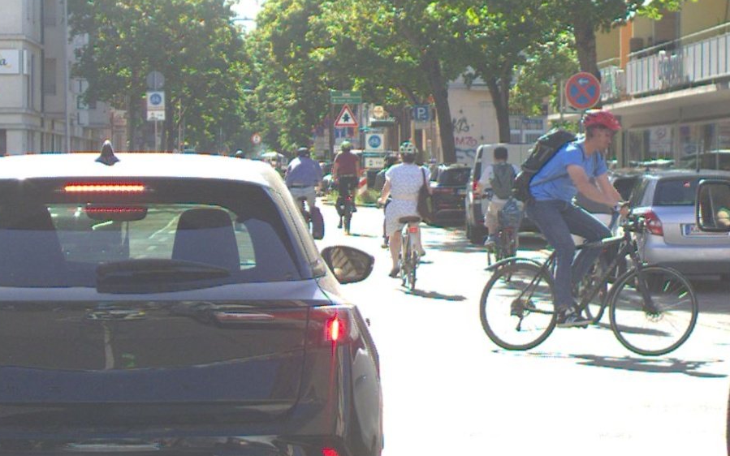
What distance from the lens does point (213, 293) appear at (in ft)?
27.4

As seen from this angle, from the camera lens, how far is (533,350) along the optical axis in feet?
70.7

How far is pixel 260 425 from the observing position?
8.26 m

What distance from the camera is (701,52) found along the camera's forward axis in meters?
68.2

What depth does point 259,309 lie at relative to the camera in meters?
8.25

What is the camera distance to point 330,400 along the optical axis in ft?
27.4

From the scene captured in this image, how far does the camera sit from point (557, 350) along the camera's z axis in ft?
71.8

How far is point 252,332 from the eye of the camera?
27.2 ft
